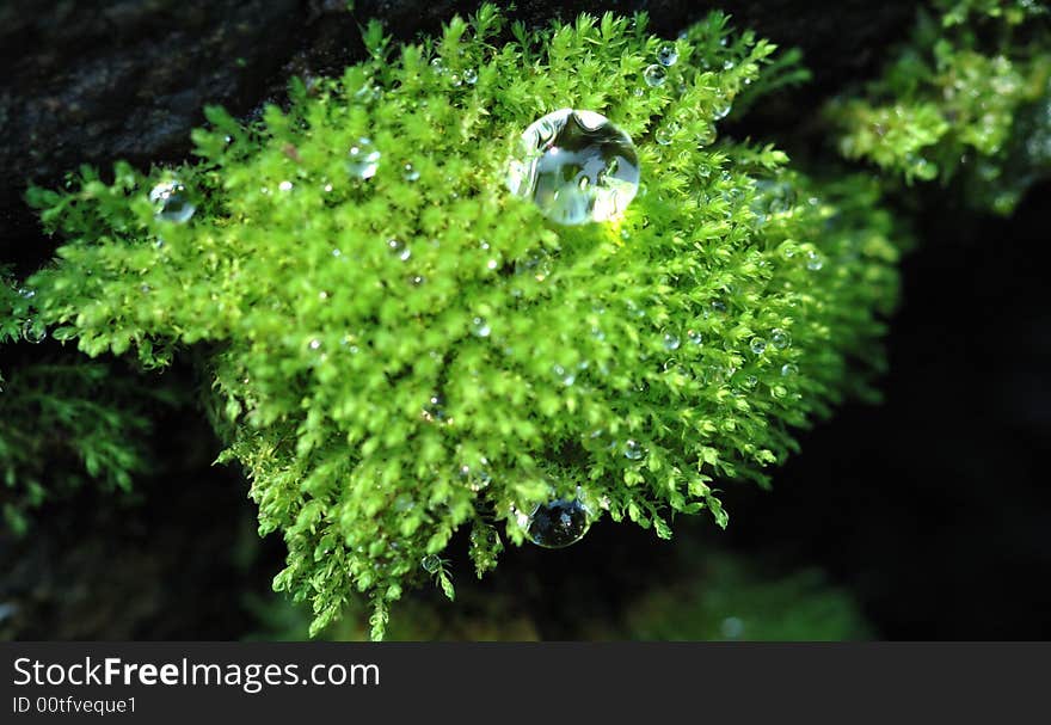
measured depth of the moss cluster at (483, 299) ... 4.7 cm.
the clear water bead at (576, 167) camera range ... 4.7 cm.
the surface at (270, 94) z distance from camera ... 4.9 cm.
the surface at (94, 511) distance from lens ... 6.3 cm.
the surface at (463, 0) distance from lens ... 4.9 cm.
